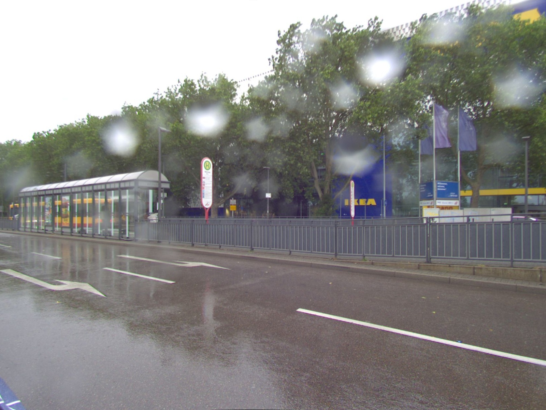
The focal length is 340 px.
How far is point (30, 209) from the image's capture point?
901 inches

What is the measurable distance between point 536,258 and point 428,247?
5.80 feet

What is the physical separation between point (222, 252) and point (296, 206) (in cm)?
5869

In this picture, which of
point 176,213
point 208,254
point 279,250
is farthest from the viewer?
point 176,213

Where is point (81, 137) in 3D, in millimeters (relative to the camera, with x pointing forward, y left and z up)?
(58245, 33808, 11463)

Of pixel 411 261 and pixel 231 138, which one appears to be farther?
pixel 231 138

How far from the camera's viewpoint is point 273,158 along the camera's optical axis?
109ft

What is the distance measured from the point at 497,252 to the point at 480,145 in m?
35.0

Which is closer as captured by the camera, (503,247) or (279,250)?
(503,247)

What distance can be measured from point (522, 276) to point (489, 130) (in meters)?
37.0

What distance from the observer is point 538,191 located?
4483cm

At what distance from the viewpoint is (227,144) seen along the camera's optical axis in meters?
44.2

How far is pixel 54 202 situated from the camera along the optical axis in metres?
20.5

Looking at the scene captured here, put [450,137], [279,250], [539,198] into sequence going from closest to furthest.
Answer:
[279,250] < [450,137] < [539,198]

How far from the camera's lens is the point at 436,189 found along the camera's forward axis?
29911mm

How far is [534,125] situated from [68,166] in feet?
207

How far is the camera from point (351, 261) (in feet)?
26.9

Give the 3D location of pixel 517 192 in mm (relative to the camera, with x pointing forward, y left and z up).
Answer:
(46202, -31886, 1645)

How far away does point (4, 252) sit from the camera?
12.5 m

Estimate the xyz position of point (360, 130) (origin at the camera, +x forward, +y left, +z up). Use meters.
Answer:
(28.38, -7.16, 5.94)

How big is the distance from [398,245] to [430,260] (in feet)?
2.37

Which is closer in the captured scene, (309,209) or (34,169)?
(34,169)

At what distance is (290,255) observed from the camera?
9.32 m
